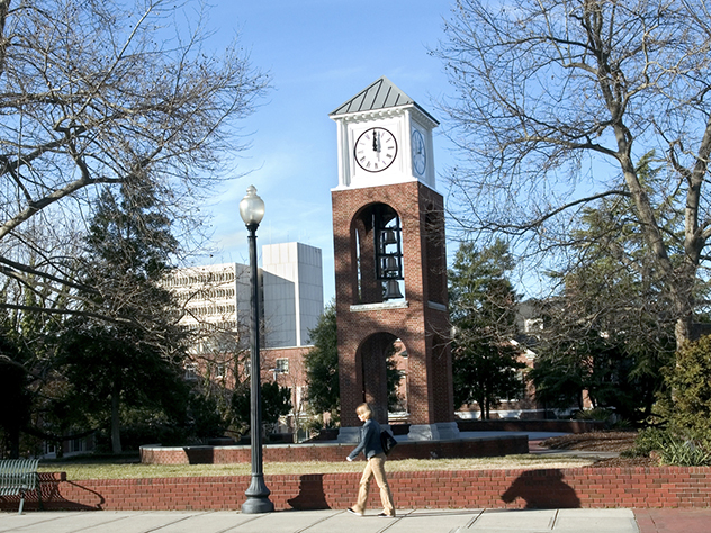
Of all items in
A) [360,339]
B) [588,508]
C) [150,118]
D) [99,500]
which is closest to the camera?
[588,508]

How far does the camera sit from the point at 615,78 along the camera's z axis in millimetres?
18267

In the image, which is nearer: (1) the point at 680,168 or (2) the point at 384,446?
(2) the point at 384,446

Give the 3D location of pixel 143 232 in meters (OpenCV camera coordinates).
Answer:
(-4.55, -0.74, 19.39)

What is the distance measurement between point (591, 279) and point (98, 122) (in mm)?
10469

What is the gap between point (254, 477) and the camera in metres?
13.6

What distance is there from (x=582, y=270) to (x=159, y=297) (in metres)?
10.5

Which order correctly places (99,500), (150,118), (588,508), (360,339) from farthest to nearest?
1. (360,339)
2. (150,118)
3. (99,500)
4. (588,508)

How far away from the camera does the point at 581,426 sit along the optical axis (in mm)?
40908

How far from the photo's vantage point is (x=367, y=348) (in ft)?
114

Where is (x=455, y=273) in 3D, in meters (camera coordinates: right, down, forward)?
(5.98, 0.44, 54.38)

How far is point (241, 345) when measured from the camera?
47776 mm

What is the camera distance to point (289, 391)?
46980mm

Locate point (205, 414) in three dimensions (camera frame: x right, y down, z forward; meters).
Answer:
(-6.89, 6.78, 41.46)

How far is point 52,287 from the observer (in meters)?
21.5

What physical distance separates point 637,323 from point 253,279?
870 centimetres

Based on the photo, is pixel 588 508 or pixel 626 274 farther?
pixel 626 274

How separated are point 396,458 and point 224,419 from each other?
57.0 feet

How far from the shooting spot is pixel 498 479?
13.3m

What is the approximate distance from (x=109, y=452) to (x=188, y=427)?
15.4ft

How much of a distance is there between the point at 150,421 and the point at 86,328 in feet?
41.9

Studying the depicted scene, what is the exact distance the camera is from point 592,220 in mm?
19610

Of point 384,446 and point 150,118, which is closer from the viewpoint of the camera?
point 384,446
